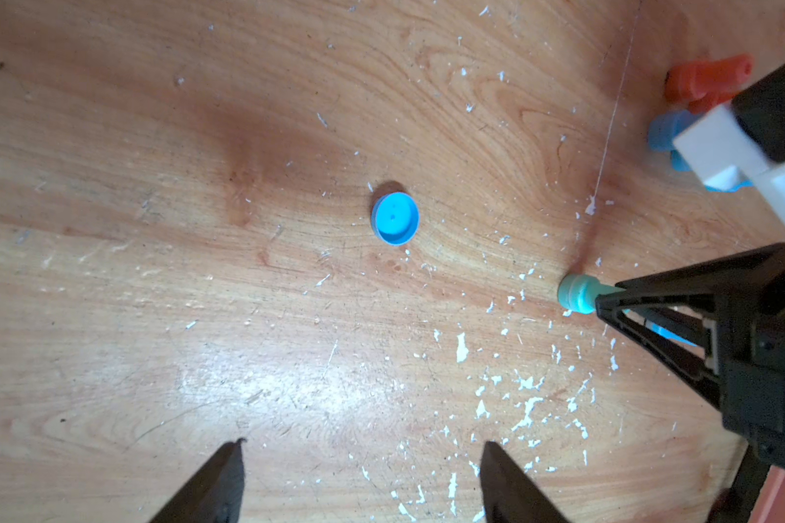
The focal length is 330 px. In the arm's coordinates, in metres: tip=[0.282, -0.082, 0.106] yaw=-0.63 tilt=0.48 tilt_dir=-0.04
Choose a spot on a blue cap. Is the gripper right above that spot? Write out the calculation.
Blue cap: pixel (394, 218)
Going straight down, the gripper lands at: (292, 338)
Error right in the image ≈ 0.059 m
Error up in the image ≈ 0.059 m
Image right, in the arm's axes = (cos(yaw), sin(yaw)) = (cos(-0.63), sin(-0.63)) = (0.808, -0.589)
Image up, in the arm's axes = (-sin(yaw), cos(yaw)) = (0.589, 0.808)
Move = error right × image right + error up × image up = 0.059 × (0.808, -0.589) + 0.059 × (0.589, 0.808) = (0.082, 0.013) m
Target = tip + move = (0.282, -0.082) + (0.082, 0.013) = (0.364, -0.069) m
Length of the move = √(0.082² + 0.013²) = 0.083 m
Lined up (within 0.02 m)? 0.083 ≥ 0.02, so no
